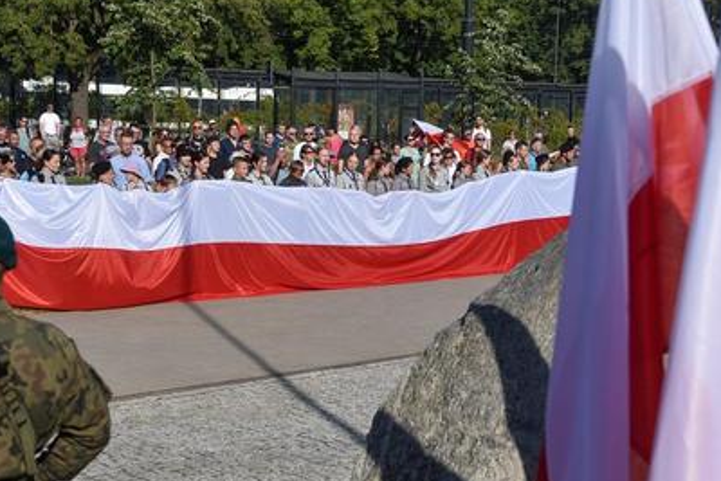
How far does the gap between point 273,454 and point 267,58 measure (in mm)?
43871

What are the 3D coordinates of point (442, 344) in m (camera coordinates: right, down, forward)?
(0.33, 0.42, 5.43)

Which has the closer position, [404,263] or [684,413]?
[684,413]

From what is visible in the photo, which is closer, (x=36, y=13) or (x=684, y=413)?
(x=684, y=413)

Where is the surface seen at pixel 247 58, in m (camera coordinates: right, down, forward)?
(-4.06, -6.54, 48.65)

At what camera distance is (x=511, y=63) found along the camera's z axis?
3301 cm

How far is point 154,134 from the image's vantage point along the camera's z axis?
28.4 m

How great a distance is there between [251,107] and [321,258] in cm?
2561

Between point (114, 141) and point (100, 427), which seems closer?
point (100, 427)

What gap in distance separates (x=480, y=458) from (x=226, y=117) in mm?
34509

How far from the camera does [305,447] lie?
9.61 metres

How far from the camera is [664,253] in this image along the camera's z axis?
3.12 m

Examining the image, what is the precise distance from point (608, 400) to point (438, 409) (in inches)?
87.1

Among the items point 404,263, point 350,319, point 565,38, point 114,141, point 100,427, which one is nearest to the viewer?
point 100,427

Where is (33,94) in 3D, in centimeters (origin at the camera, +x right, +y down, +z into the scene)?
(-1147, -512, 4721)

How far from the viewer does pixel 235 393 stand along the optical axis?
11238 mm

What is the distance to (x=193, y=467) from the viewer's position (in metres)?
9.01

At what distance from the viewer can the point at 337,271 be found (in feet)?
56.4

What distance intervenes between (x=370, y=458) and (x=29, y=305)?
982cm

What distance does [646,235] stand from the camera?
3133 mm

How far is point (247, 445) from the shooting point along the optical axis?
9.61 m

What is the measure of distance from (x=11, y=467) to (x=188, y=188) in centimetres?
1163

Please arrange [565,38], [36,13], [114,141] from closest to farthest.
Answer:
[114,141], [36,13], [565,38]
